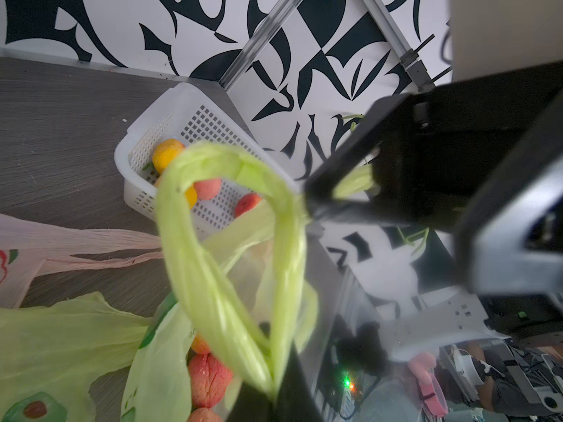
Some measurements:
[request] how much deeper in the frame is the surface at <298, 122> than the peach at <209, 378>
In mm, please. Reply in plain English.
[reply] Compared with the peach at <209, 378>, the surface at <298, 122> is farther from the lens by 454 millimeters.
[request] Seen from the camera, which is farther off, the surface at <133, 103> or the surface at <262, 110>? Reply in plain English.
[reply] Of the pair the surface at <133, 103> and the surface at <262, 110>, the one farther out is the surface at <262, 110>.
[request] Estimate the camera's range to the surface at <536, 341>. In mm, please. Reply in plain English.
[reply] Seen from the camera, the surface at <536, 341> lies at a depth of 313 millimeters.
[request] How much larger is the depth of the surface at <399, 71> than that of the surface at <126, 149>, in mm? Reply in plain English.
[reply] From the viewpoint, the surface at <399, 71> is farther than the surface at <126, 149> by approximately 328 millimeters.
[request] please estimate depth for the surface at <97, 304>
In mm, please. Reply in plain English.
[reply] The z-distance from the camera to the surface at <97, 304> is 253 millimeters.
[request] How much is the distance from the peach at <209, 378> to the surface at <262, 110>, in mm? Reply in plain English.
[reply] The estimated distance from the surface at <262, 110> to the peach at <209, 378> is 705 millimeters.
